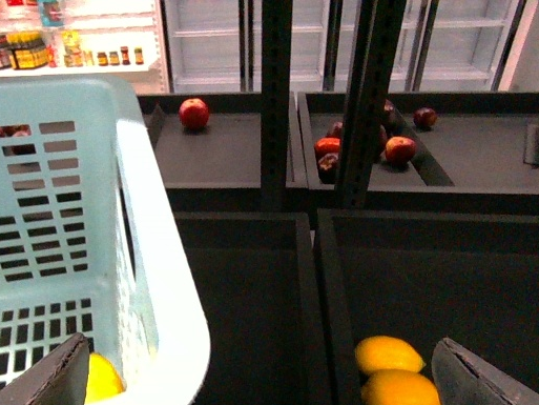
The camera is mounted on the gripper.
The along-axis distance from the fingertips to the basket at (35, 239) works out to 24.1 centimetres.
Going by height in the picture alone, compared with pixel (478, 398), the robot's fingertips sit higher.
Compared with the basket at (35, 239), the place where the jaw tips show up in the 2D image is lower.
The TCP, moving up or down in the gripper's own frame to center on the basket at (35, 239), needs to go 9.6 centimetres down.
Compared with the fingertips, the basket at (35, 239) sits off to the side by 17.3 centimetres left.
